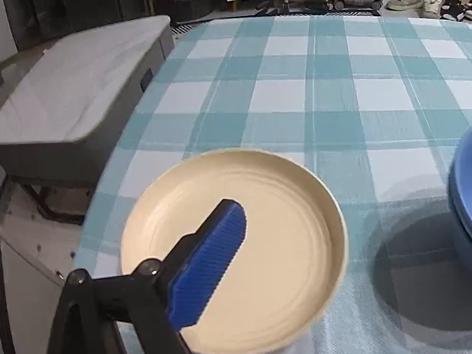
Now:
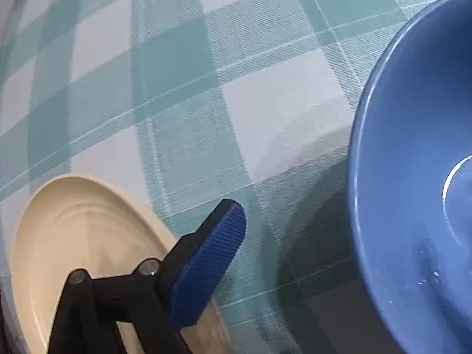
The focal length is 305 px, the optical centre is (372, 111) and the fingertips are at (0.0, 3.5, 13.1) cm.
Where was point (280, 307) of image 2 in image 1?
[373, 270]
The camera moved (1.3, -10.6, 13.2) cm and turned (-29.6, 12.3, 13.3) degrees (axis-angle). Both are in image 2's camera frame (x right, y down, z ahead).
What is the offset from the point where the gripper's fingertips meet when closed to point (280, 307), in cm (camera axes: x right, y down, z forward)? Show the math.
In image 1: (373, 270)
Lens distortion: too large to triangulate
Estimated depth ≈ 14.2 cm
Right of the camera ≈ -5.2 cm
Down from the camera ≈ 11.2 cm
From the fingertips = (right, down, depth) − fingertips = (-5.2, 11.2, 14.2) − (0.0, 3.5, 13.1) = (-5.2, 7.7, 1.1) cm
If I closed now, would that point be between the fingertips? no
